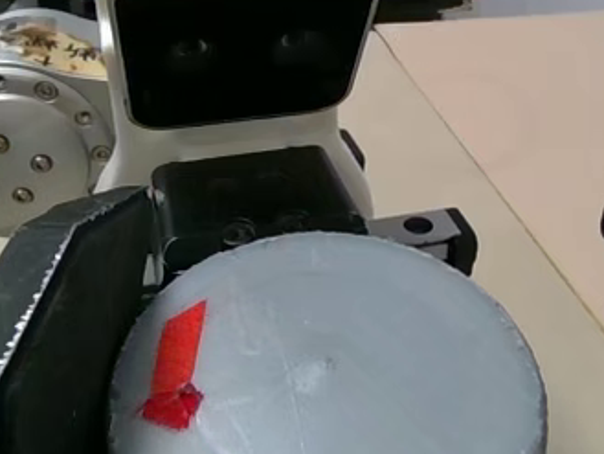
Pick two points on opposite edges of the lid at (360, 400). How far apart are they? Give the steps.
Actual size: about 4.6 cm
Endpoints: (125, 345), (543, 444)
Size in the image = sqrt((543 - 125)^2 + (444 - 345)^2) = 430 px
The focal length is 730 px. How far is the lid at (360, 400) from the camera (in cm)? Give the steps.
Depth = focal length * actual size / size in the image = 730 * 4.6 / 430 = 7.8 cm
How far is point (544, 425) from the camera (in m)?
0.076
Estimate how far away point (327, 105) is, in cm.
13.6
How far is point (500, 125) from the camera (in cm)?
51.3
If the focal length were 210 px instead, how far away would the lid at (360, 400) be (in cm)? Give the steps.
Depth = focal length * actual size / size in the image = 210 * 4.6 / 430 = 2.2 cm
